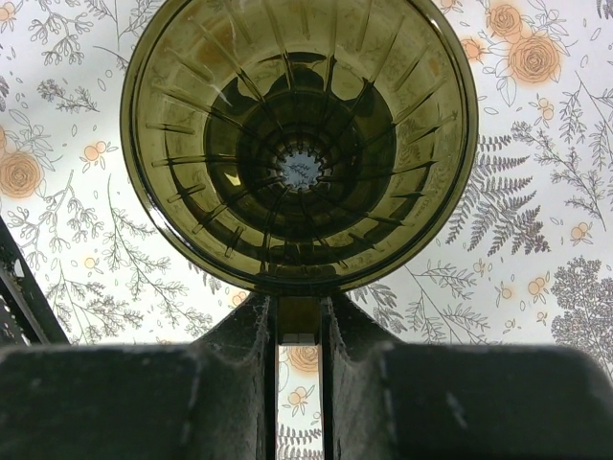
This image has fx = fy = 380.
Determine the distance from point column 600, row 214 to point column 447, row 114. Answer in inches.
11.6 in
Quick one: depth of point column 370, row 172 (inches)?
6.0 in
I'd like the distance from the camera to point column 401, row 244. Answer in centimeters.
11.0 cm
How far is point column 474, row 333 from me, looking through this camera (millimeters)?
321 mm
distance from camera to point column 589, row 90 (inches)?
12.5 in
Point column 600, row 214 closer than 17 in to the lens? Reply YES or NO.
YES
